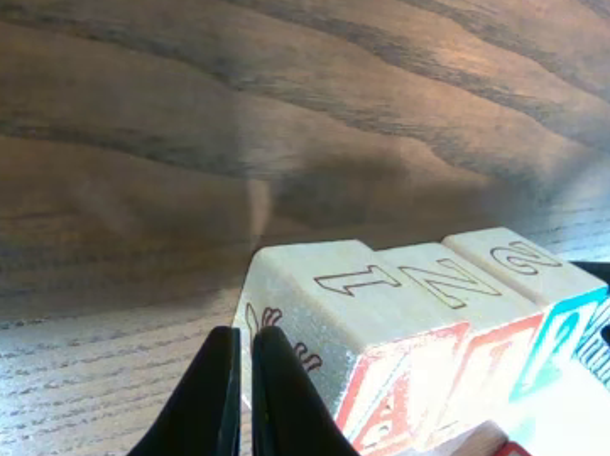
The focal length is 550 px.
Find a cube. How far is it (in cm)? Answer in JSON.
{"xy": [370, 331], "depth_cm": 8.8}
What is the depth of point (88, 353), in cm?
9.4
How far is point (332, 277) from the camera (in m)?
0.101
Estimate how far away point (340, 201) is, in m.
0.114
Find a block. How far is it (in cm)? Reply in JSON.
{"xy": [526, 267], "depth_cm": 13.2}
